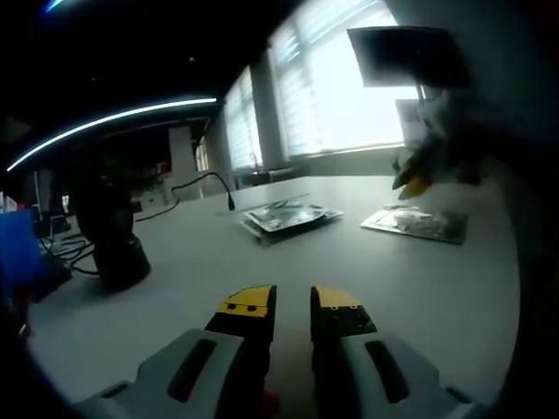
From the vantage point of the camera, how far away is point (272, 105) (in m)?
2.216

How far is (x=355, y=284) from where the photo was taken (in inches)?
6.32

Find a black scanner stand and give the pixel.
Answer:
(117, 238)

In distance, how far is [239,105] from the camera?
3066 mm

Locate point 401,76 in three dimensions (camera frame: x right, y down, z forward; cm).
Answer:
(53.9, -58.9, 57.1)

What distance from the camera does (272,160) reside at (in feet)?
8.204

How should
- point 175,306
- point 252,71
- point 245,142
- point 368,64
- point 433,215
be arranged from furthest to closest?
point 245,142 > point 252,71 > point 368,64 > point 433,215 > point 175,306

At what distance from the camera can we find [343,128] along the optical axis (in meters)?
1.504

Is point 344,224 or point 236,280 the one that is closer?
point 236,280

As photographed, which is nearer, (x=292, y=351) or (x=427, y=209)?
(x=292, y=351)

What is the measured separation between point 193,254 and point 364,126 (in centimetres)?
149.1

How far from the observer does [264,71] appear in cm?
215.4

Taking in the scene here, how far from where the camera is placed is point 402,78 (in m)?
0.575

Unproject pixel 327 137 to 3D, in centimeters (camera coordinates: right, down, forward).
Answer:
(45.2, -67.4, 168.6)

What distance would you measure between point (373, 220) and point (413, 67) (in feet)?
2.596

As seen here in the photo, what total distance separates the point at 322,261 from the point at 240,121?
3.445m

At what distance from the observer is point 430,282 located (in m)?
0.121

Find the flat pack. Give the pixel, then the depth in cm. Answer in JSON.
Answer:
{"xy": [416, 222], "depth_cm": 25.2}

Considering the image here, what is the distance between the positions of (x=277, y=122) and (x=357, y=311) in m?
2.408
